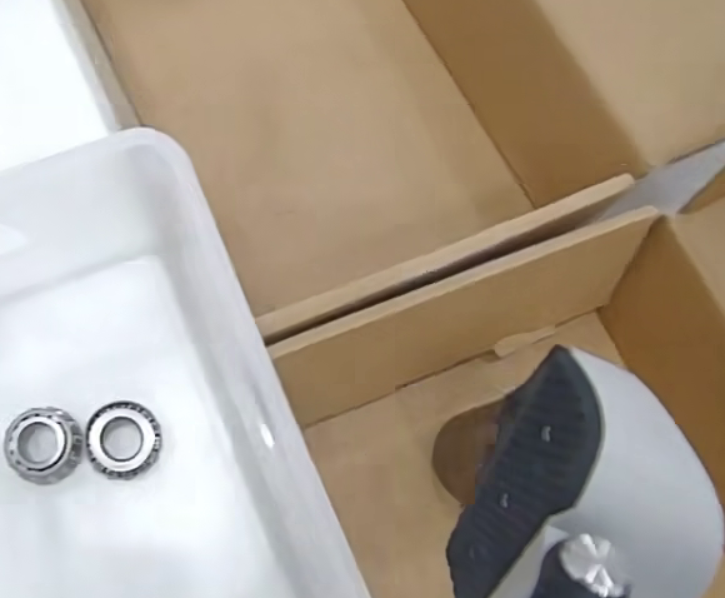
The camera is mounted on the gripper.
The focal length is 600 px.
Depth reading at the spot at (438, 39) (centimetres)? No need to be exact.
39 centimeters

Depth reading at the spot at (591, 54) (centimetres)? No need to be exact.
33 centimeters

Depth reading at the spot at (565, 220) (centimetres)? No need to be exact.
30 centimeters

